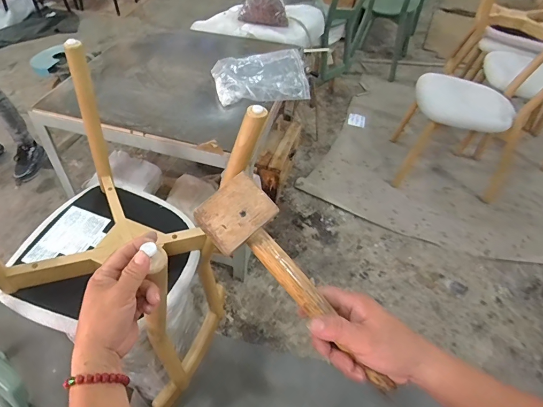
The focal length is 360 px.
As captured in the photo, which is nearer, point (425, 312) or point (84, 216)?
point (84, 216)

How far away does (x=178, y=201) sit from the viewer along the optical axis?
1.54 m

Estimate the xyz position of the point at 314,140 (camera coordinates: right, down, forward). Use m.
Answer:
(0.255, -0.407, 2.338)

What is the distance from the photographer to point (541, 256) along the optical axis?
1.89 m

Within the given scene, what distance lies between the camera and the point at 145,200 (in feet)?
3.26

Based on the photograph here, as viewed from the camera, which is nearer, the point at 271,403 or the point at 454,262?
the point at 271,403

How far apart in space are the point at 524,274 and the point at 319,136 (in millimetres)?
1226

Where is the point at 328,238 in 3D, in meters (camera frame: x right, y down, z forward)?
(0.263, 0.163, 1.818)

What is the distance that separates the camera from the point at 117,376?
1.150 feet

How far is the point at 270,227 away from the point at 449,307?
822 millimetres

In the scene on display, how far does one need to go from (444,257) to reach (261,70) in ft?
4.02

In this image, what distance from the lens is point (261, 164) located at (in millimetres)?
1530

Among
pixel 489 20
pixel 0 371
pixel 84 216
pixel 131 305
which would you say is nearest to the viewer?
pixel 131 305

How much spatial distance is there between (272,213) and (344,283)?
52.10 inches

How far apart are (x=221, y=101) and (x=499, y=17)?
2060 mm

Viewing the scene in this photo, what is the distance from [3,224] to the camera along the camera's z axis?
1.66 meters

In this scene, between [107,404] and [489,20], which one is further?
[489,20]

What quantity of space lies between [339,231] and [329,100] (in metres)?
1.24

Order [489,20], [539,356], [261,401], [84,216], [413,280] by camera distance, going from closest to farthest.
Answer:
[84,216] → [261,401] → [539,356] → [413,280] → [489,20]

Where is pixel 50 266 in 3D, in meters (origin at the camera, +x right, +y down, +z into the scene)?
(-0.505, 0.142, 0.758)

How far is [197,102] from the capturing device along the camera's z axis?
126.0 cm

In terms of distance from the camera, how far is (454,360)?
0.39 m

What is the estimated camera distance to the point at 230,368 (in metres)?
1.33
